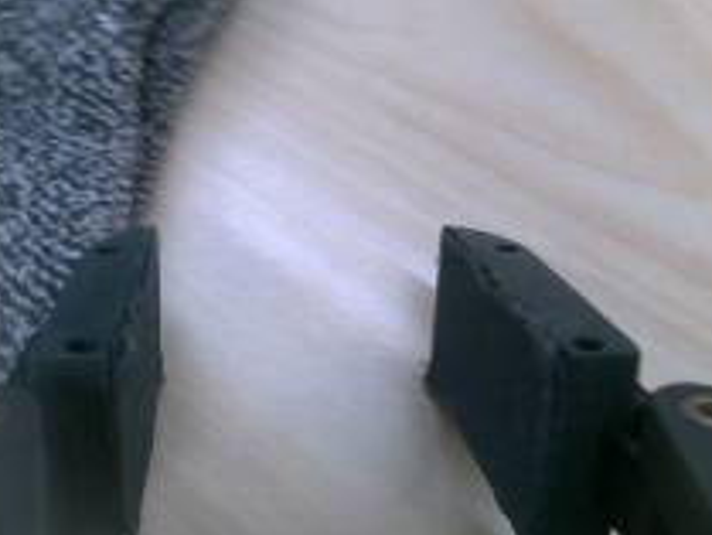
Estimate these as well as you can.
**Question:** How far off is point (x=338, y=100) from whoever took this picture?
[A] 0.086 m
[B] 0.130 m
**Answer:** B

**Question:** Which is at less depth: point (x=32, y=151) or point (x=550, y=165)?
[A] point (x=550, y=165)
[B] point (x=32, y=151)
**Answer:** B

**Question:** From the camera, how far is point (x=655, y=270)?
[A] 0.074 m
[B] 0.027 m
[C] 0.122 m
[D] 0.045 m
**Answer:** C

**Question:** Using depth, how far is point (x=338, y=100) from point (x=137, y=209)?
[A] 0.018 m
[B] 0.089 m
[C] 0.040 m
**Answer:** C

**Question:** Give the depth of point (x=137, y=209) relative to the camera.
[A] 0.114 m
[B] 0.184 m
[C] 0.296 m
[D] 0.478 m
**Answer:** A

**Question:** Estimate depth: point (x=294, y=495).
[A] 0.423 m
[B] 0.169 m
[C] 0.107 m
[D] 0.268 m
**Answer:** C

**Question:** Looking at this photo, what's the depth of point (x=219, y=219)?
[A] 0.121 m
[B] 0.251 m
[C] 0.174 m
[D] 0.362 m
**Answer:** A

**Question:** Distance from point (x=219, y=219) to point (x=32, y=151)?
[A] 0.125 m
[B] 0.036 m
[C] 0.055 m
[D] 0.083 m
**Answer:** B

